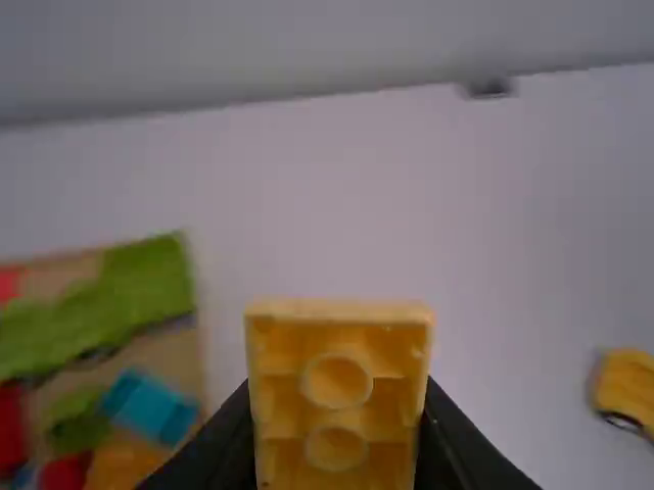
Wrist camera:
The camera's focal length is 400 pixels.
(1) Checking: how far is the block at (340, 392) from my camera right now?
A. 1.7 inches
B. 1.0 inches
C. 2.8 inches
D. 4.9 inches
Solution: C
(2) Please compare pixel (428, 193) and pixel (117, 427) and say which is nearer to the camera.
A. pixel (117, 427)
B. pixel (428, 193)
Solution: A
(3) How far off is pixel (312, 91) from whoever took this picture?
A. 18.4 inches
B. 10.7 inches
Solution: A
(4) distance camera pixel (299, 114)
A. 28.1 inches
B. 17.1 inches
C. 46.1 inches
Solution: B
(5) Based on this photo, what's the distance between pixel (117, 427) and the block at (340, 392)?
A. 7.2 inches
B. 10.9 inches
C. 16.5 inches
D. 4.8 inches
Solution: B
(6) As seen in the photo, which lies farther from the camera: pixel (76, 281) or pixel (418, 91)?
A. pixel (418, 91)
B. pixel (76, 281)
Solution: A
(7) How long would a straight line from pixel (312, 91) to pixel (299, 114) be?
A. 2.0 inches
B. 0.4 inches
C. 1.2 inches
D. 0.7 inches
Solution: A
